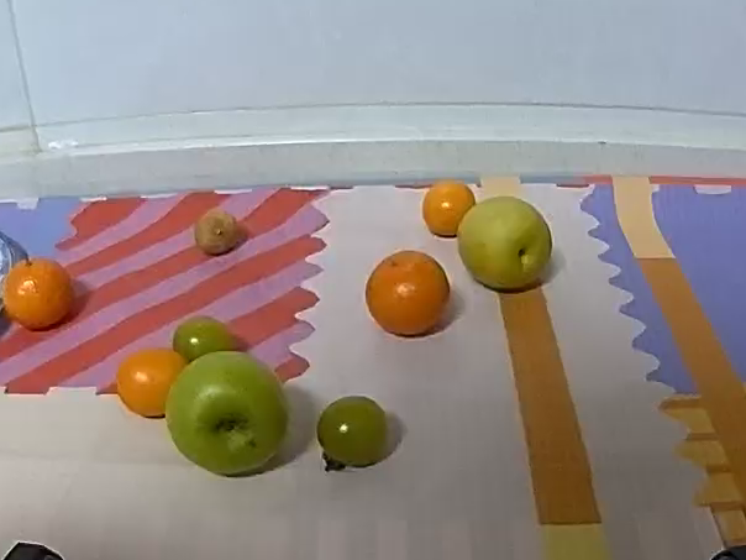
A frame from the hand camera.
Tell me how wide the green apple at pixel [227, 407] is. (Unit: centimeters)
Just about 4.9 centimeters.
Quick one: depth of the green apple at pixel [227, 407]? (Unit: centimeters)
28.7 centimeters or so.
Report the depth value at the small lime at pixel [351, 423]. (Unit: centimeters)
Maybe 30.1 centimeters.
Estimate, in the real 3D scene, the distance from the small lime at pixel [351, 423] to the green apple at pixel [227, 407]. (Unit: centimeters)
I'd say 5.0 centimeters.
